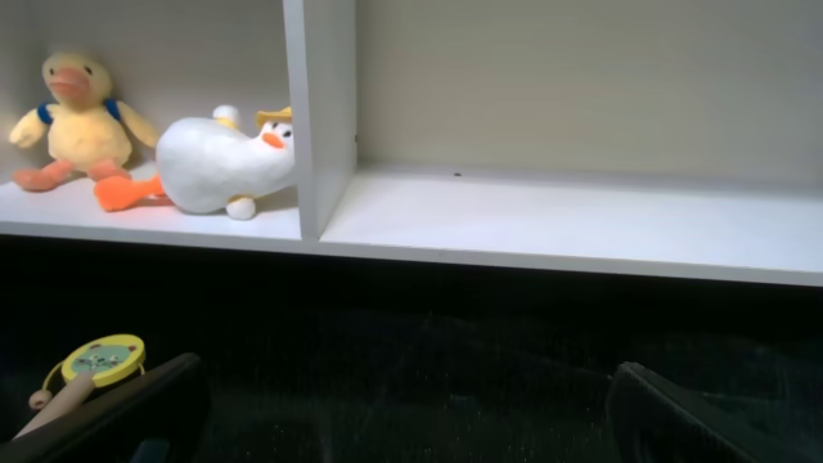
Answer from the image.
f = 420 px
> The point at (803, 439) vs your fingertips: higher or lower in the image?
lower
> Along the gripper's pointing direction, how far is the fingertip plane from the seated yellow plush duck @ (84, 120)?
12.0 inches
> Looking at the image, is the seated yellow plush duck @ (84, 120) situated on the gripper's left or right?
left
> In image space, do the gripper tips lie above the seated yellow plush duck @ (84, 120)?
no
